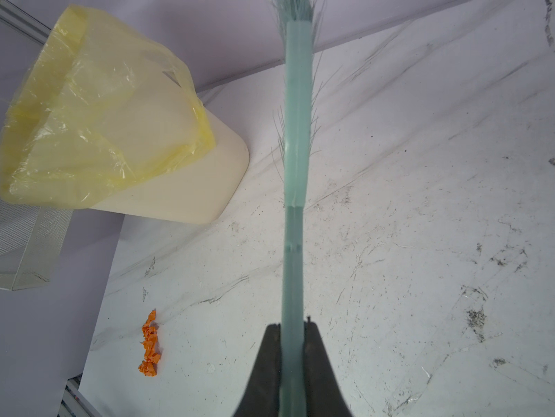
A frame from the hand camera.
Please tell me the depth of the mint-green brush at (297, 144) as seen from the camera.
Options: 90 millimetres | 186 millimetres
90 millimetres
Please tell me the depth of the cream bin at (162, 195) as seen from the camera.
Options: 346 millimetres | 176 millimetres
346 millimetres
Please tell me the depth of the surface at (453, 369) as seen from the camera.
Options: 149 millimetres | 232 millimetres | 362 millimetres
232 millimetres
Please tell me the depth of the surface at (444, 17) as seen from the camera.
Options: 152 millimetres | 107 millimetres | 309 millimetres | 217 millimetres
309 millimetres
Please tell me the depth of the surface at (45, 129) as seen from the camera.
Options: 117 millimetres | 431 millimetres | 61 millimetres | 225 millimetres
225 millimetres
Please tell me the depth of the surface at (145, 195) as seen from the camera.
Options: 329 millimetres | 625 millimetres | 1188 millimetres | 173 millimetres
329 millimetres
